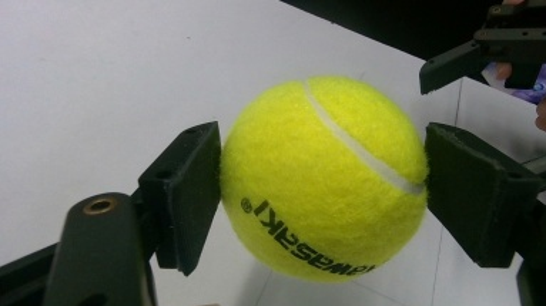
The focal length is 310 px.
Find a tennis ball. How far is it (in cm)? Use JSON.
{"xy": [324, 168], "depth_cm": 8.2}
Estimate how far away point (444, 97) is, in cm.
29.9
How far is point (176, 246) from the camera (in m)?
0.079
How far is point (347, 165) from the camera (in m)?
0.082
